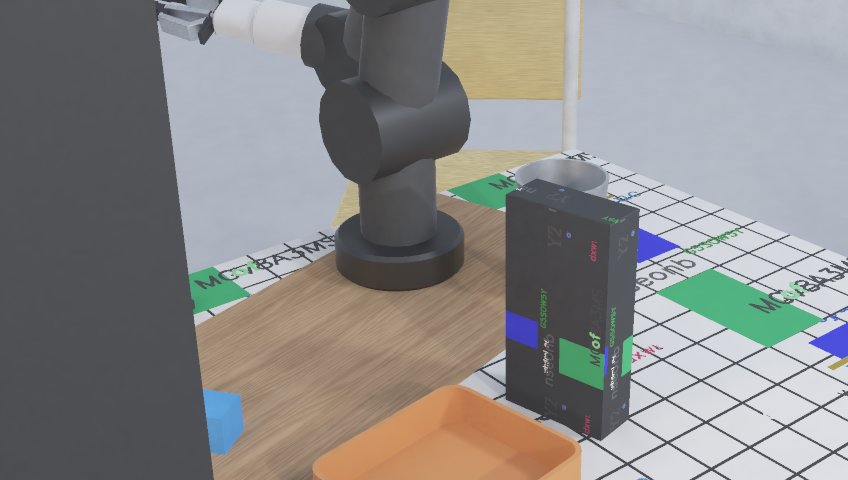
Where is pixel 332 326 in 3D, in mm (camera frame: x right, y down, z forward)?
(-79, 75, 1062)

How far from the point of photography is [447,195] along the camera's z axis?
1.315 m

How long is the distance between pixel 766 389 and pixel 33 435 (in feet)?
1.920

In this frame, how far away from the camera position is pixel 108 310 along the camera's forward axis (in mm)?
587

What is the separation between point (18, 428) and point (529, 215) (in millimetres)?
406

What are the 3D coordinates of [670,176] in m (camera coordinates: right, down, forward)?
(0.691, -0.178, 3.435)

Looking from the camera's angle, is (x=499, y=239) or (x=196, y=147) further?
(x=196, y=147)

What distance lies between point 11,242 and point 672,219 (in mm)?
822

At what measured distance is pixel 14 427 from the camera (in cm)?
58.2

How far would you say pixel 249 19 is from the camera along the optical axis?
1358 millimetres

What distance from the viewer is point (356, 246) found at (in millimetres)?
1124

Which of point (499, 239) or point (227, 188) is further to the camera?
point (227, 188)

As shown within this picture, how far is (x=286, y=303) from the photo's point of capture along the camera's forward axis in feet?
3.617

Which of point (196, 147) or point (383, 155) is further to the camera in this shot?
point (196, 147)

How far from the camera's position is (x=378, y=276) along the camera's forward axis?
3.640 ft

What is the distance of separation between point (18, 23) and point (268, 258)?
68.2 centimetres

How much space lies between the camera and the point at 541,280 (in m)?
0.883

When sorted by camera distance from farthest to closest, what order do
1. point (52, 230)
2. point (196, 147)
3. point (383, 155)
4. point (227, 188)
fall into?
1. point (196, 147)
2. point (227, 188)
3. point (383, 155)
4. point (52, 230)

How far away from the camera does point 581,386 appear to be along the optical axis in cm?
89.3

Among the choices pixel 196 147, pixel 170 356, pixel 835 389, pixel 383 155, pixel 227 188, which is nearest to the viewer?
pixel 170 356

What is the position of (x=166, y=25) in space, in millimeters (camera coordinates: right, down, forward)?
(-290, -242, 1383)

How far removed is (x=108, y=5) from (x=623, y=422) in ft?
1.758

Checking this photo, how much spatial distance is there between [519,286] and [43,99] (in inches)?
17.57
